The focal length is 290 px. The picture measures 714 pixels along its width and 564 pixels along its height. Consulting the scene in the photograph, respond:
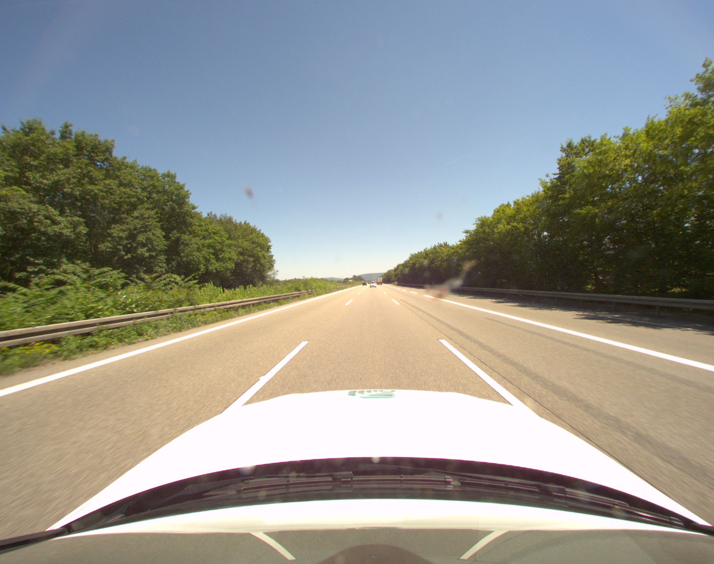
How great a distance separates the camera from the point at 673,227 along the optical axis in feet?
40.4

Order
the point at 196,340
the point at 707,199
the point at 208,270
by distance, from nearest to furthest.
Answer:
the point at 196,340, the point at 707,199, the point at 208,270

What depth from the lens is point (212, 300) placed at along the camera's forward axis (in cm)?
1346

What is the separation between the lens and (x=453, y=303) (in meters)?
19.0

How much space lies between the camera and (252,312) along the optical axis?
1584cm

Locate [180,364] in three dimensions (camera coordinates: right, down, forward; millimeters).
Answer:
(-3327, 1539, 5725)

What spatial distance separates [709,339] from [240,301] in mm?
16929

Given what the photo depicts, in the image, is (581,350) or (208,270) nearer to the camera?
(581,350)

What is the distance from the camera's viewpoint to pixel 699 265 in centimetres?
1182

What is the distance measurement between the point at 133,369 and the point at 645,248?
65.0ft

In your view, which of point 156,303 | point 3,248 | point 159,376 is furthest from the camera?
point 3,248

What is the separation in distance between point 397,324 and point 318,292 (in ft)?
85.6

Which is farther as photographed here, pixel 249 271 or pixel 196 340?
pixel 249 271

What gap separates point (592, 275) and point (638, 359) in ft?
52.6

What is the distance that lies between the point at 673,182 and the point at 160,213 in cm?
5380

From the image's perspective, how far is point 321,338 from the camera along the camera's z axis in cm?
799

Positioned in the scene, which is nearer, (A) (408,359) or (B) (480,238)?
(A) (408,359)

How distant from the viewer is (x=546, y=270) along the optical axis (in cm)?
2199

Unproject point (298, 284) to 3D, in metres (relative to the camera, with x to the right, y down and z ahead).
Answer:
(-5.51, 0.21, 28.30)

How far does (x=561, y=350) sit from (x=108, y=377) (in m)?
8.36

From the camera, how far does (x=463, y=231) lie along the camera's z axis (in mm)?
33236

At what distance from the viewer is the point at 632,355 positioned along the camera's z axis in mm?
5498

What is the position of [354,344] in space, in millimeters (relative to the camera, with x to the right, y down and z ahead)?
(-51, 1468, 7080)
